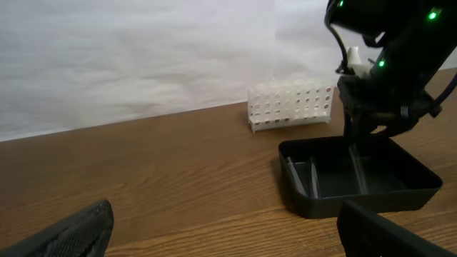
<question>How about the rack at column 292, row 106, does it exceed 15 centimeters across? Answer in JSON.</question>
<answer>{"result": false}</answer>
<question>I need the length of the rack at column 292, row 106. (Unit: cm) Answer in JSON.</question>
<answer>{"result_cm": 18.6}</answer>
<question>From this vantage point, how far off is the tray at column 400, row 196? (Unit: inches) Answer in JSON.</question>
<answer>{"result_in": 11.5}</answer>
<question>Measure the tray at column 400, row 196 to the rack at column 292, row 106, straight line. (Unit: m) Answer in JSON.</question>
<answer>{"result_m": 0.256}</answer>
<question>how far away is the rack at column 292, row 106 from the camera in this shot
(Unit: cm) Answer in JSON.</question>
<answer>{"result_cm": 49.4}</answer>
